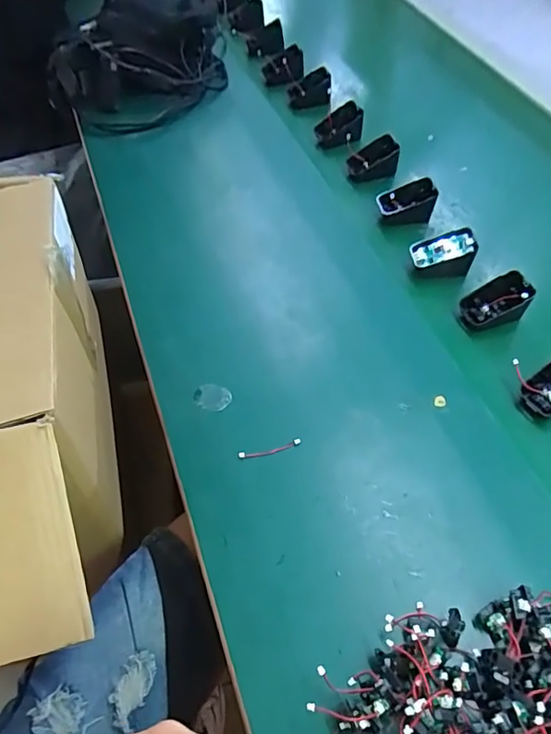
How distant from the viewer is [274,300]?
1.967 ft

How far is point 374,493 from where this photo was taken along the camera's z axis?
442 mm

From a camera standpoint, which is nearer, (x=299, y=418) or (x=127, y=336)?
(x=299, y=418)

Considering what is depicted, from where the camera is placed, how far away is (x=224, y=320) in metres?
0.585

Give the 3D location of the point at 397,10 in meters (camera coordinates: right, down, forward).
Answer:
(0.258, -0.725, 1.257)

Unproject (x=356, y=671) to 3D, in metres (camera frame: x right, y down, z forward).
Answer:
(0.059, 0.224, 0.346)

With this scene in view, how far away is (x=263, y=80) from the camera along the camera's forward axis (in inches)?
38.06

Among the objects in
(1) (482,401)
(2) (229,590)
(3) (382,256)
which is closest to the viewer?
(2) (229,590)

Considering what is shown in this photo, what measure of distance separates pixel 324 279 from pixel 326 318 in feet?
0.183

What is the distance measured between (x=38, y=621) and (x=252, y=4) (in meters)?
1.106

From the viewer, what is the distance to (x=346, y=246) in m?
0.663

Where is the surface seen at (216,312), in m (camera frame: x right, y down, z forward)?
(-0.065, -0.050, 0.594)

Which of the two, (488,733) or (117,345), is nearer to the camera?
(488,733)

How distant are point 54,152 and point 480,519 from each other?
109.7 cm

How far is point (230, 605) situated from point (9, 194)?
528mm

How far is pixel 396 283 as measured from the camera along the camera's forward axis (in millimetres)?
634

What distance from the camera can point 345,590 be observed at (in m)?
0.390

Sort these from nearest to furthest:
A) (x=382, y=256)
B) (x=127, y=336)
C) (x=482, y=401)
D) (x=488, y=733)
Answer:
(x=488, y=733) < (x=482, y=401) < (x=382, y=256) < (x=127, y=336)

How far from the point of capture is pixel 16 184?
0.644m

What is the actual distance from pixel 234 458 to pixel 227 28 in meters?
0.921

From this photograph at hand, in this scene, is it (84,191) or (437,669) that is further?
(84,191)

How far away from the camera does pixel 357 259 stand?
0.649 metres

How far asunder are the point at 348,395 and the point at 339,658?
0.246 m
